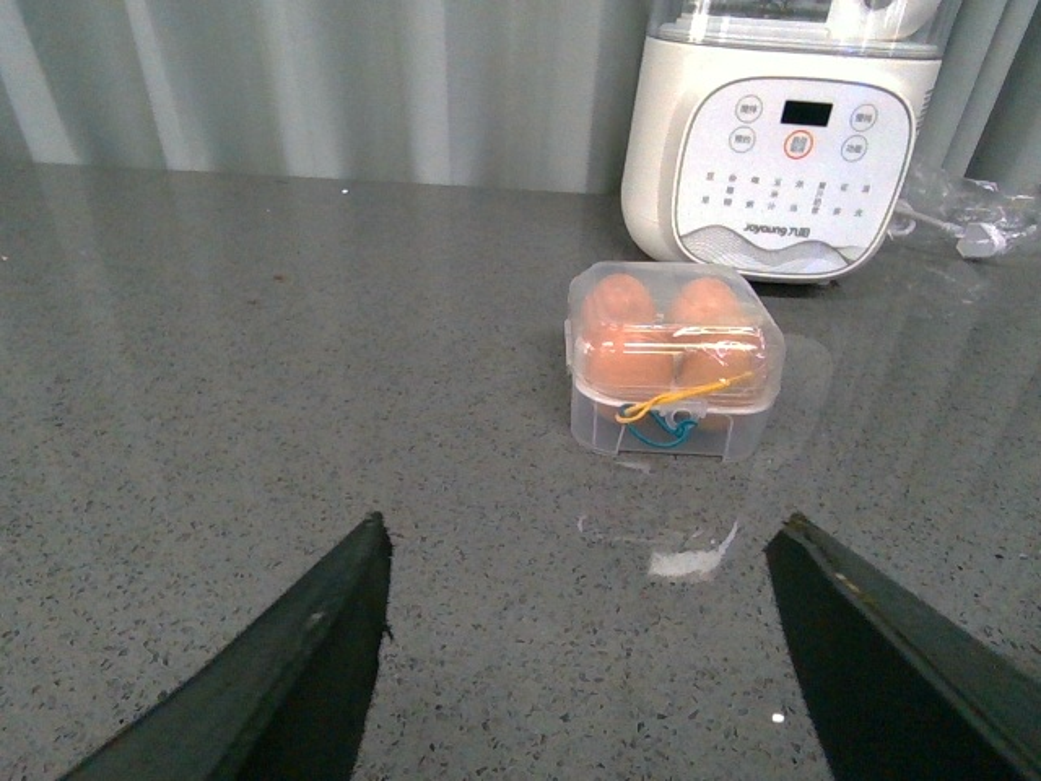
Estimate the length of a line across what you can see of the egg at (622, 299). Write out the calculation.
True size ≈ 3.3 cm
Opposite edges: (585, 302), (651, 297)
Apparent size = √((651 - 585)² + (302 - 297)²) = 66 px
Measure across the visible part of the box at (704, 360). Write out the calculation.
True size ≈ 9.8 cm
Opposite edges: (566, 353), (781, 365)
Apparent size = √((781 - 566)² + (365 - 353)²) = 215 px
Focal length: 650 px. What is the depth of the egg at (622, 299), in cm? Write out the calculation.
Depth = focal length · true size / apparent size = 650 · 3.3 / 66 = 32.5 cm
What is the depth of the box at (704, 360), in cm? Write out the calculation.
Depth = focal length · true size / apparent size = 650 · 9.8 / 215 = 29.6 cm
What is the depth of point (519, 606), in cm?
23.8
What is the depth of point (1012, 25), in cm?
61.4
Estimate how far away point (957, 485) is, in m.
0.311
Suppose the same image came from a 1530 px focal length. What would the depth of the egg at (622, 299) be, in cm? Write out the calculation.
Depth = focal length · true size / apparent size = 1530 · 3.3 / 66 = 76.5 cm
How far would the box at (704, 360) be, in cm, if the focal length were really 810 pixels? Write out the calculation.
Depth = focal length · true size / apparent size = 810 · 9.8 / 215 = 36.9 cm
